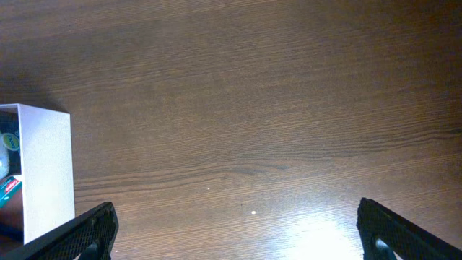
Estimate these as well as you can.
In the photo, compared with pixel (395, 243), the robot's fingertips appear higher.
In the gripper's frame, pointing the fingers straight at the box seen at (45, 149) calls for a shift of 24.6 centimeters to the left and 8.1 centimeters down.
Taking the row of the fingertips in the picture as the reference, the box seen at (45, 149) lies above it.
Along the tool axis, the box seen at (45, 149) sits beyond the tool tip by 19.7 centimeters.
